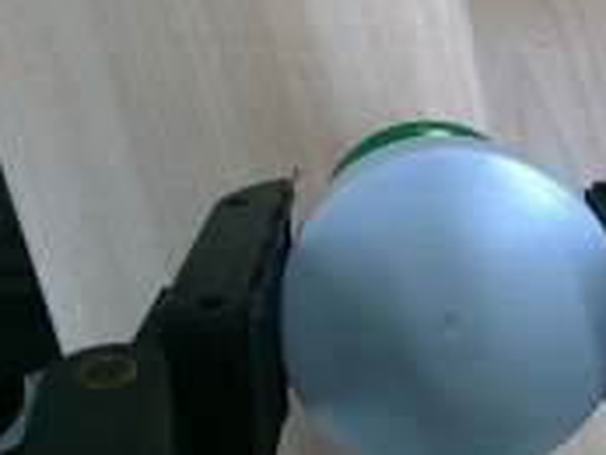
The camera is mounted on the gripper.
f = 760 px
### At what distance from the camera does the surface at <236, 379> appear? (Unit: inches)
The depth is 3 in.

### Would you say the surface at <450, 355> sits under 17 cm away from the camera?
yes

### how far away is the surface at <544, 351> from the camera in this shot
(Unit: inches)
That's 3 in.

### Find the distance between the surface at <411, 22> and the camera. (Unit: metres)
I'd estimate 0.18 m.

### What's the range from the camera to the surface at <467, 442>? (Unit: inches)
The camera is 3 in from the surface at <467, 442>.

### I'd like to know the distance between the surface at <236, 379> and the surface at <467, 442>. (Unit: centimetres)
They're about 3 cm apart.

